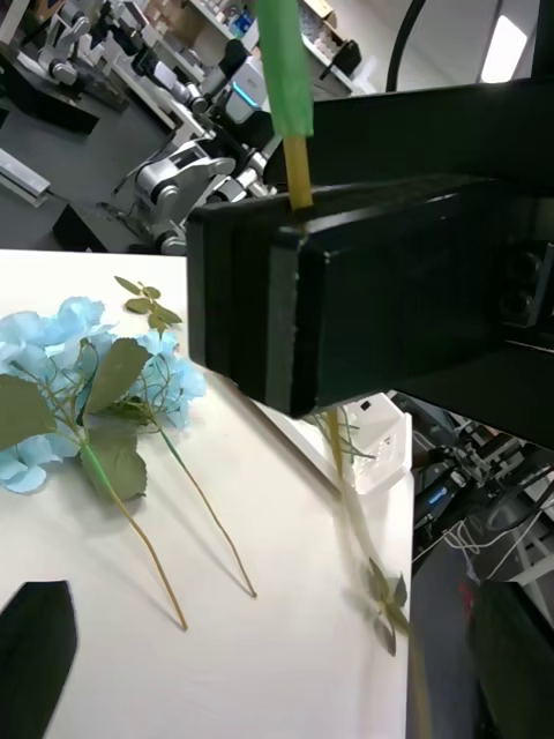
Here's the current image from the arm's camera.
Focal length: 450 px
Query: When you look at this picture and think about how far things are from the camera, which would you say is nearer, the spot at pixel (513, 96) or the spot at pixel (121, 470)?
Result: It's the spot at pixel (513, 96).
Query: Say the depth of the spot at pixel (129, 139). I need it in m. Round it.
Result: 4.3 m.
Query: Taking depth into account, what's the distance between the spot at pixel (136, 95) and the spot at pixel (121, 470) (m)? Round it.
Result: Somewhere around 6.0 m.
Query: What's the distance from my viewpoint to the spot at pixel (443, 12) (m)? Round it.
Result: It's 4.0 m away.
